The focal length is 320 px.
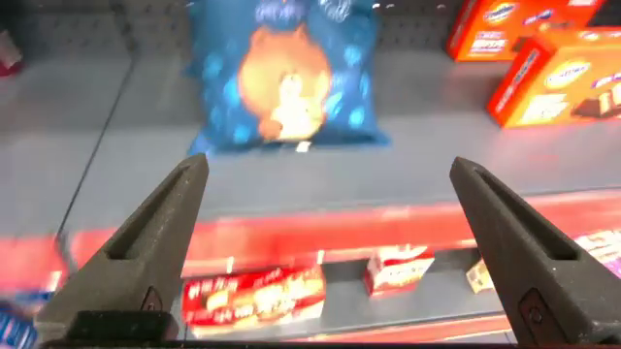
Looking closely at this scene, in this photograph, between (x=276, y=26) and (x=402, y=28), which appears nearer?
(x=276, y=26)

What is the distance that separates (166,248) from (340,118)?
28.6 cm

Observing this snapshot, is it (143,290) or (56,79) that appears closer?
(143,290)

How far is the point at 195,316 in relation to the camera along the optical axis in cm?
48.6

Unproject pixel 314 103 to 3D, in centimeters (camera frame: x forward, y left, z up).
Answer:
(33.7, -0.6, 7.4)

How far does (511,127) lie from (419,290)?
360mm

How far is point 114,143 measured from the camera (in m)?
0.34

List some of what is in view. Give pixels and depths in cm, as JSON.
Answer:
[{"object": "blue bag", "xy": [282, 72], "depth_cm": 30.8}]

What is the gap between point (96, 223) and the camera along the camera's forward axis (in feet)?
0.92

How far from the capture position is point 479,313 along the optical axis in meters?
0.58

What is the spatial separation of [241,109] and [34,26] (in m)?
0.33

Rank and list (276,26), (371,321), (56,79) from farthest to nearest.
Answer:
(371,321) > (56,79) > (276,26)

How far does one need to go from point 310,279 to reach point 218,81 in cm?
34.8

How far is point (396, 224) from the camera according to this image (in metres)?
0.29

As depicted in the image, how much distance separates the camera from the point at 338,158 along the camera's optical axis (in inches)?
13.36

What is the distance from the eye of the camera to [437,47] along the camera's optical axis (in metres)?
0.48

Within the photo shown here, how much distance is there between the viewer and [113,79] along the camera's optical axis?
405 mm

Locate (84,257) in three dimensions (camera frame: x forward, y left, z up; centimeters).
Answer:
(26.7, 19.0, -7.1)
